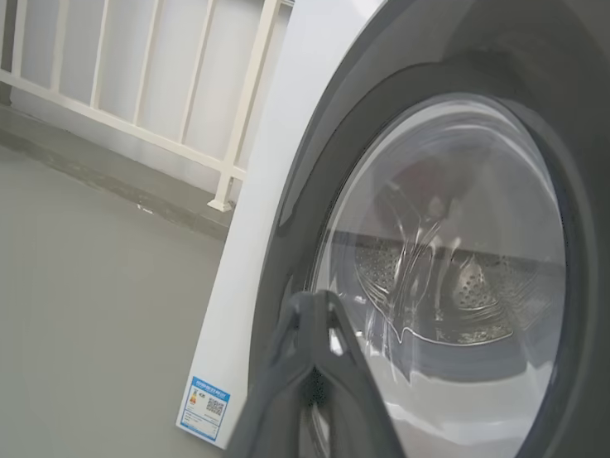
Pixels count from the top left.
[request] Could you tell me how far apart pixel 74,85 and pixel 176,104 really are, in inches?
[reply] 17.3
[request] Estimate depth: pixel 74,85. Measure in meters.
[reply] 1.589
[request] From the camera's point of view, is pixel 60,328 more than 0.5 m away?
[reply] Yes.
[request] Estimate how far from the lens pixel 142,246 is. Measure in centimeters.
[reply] 130.2
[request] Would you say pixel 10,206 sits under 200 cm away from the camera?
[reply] Yes.
